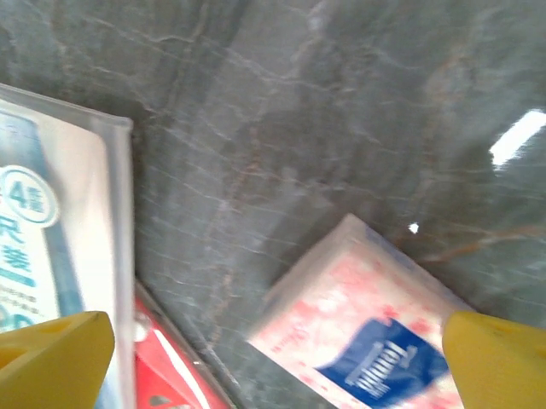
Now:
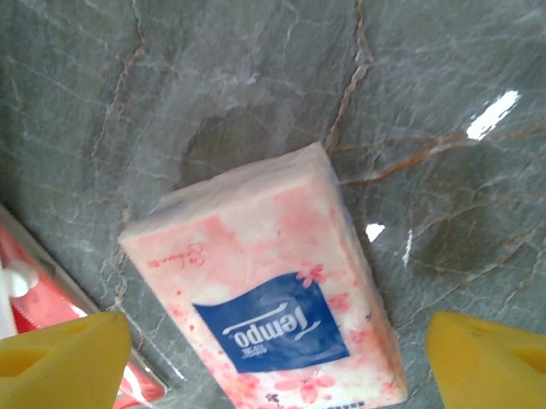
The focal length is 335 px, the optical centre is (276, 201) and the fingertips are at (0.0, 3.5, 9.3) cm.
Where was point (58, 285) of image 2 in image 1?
[166, 332]
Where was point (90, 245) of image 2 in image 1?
[193, 301]
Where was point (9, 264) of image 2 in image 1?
[134, 317]
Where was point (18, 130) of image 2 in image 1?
[149, 215]
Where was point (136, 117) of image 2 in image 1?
[245, 209]
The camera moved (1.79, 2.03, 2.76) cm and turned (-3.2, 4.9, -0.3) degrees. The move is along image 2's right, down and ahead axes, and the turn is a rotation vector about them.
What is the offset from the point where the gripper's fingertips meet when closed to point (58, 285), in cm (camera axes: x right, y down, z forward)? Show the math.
Same point in image 1: (166, 332)
Lens distortion: small
Corrected for the turn = (166, 332) rotated by (3.2, -4.9, 0.3) degrees = (135, 314)
Disparity in x = 135 - 58 = 77 px
Pixels from centre = 135 - 276 = -141 px
Depth = (focal length * move right - pixels from centre * move ahead) / disparity = (335 * 1.79 - (-141) * 2.76) / 77 = (599.65 - (-389.16)) / 77 = 988.81 / 77 = 12.8 cm
Right of the camera ≈ -8.5 cm
Down from the camera ≈ 3.3 cm
From the fingertips = (right, down, depth) - fingertips = (-8.5, 3.3, 12.8) - (0.0, 3.5, 9.3) = (-8.5, -0.2, 3.5) cm
Would the fingertips close on that exact spot? no
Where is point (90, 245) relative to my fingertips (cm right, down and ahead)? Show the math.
Same point in image 1: (193, 301)
Lens distortion: small
Corrected for the turn = (193, 301) rotated by (3.2, -4.9, 0.3) degrees = (163, 283)
Disparity in x = 163 - 90 = 73 px
Pixels from centre = 163 - 276 = -113 px
Depth = (focal length * move right - pixels from centre * move ahead) / disparity = (335 * 1.79 - (-113) * 2.76) / 73 = (599.65 - (-311.88)) / 73 = 911.53 / 73 = 12.5 cm
Right of the camera = (x - centre x) * depth / focal length = (90 - 276) * 12.5 / 335 = -6.9 cm
Down from the camera = (y - centre y) * depth / focal length = (245 - 201) * 12.5 / 335 = 1.6 cm
From the fingertips = (right, down, depth) - fingertips = (-6.9, 1.6, 12.5) - (0.0, 3.5, 9.3) = (-6.9, -1.9, 3.2) cm
Would the fingertips close on that exact spot? no
